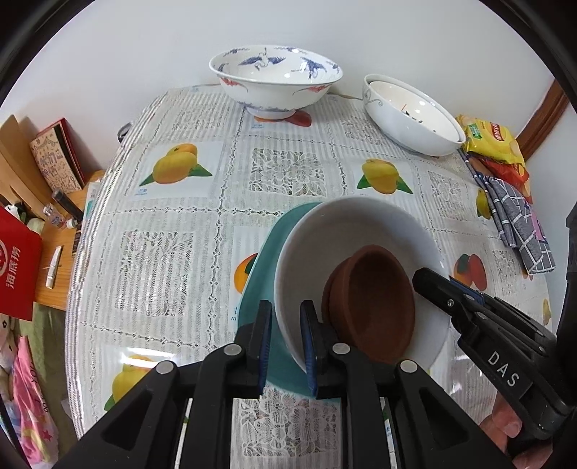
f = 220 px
What's the distance from my viewpoint to point (375, 116)? No need to be exact. Say it as you would aloud.
Answer: twenty-six centimetres
Tell me how far into the scene point (290, 430) sits, measured from the camera. No need to be exact. Say it as you would aloud.
Answer: thirteen centimetres
How far back from the lens is point (308, 154)? No need to be exact. Say it as you would aloud.
Answer: twenty-five centimetres
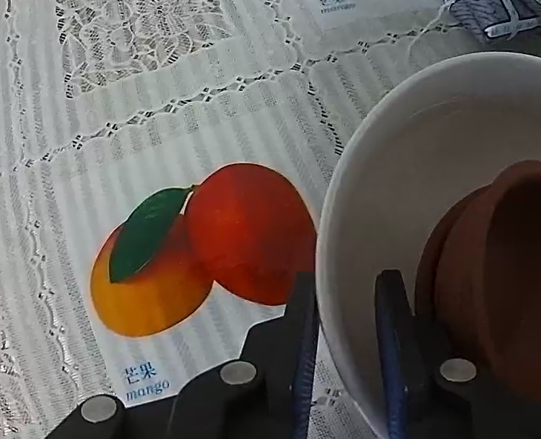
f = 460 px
What's the distance from my viewpoint to point (8, 279)? No need to be exact. Say it as you would aloud.
Answer: fifteen centimetres
Tell me how far into the scene point (322, 158) sits, measured from the camera. No need to be exact. Say it as you would aloud.
Answer: seventeen centimetres
How far back from the lens is point (196, 69)? No need to be exact. Say it as you would aloud.
Answer: eighteen centimetres
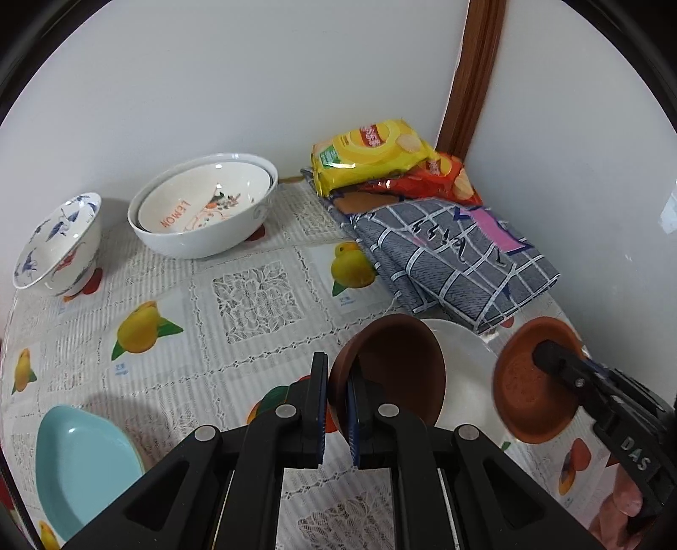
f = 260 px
What's the distance from my viewpoint to point (216, 390)? No need to be exact. Say it as you would aloud.
Answer: nineteen centimetres
Tell me how far into the scene point (451, 159) sits, measured from the camera. No need to be exact. Say it as you would aloud.
Answer: thirty-seven centimetres
How far back from the lens is point (312, 484)? No need to be exact. Say it as you would aloud.
Answer: sixteen centimetres
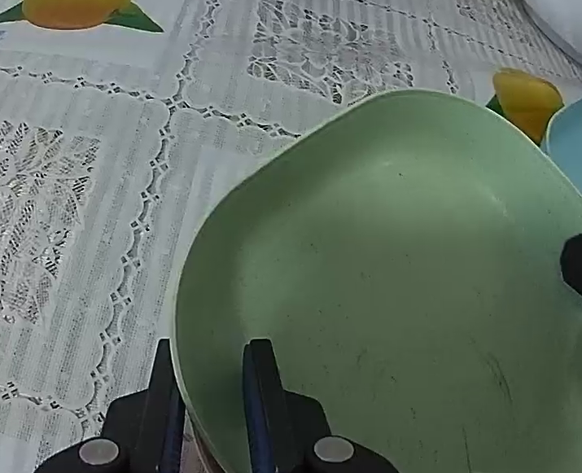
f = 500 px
What's the distance from my viewpoint to point (401, 11)? No need to be exact. Say it as you would aloud.
Answer: twenty-seven centimetres
Tell me how far into the scene point (212, 385) sits, measured from the camera. No need to be exact. Say it as you would aloud.
Answer: eleven centimetres
How far back from the lens is point (120, 16)? No need to be exact. Say it as you would aloud.
Answer: twenty-one centimetres
